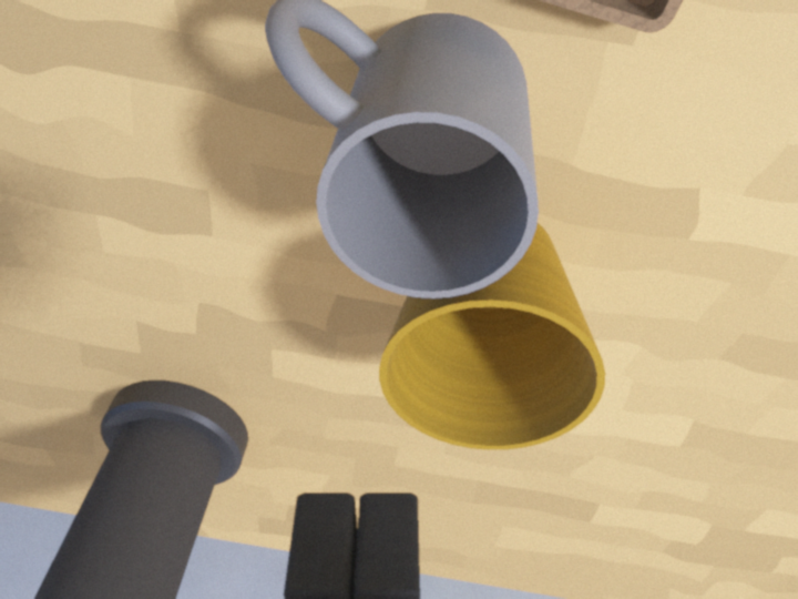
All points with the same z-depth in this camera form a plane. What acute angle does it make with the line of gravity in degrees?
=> 48 degrees
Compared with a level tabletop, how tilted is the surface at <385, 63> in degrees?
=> 90 degrees
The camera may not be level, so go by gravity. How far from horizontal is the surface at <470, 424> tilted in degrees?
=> 80 degrees
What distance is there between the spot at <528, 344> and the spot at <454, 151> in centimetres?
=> 10 centimetres
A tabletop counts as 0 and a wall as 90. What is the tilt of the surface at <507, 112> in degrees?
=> 90 degrees
